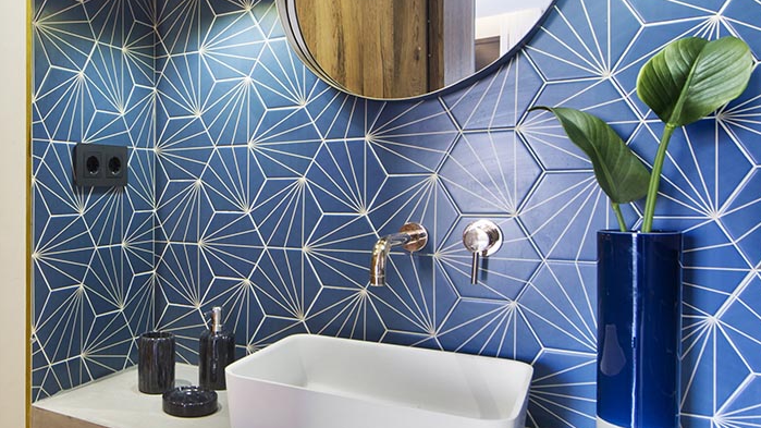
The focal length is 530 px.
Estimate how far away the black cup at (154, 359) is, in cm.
116.8
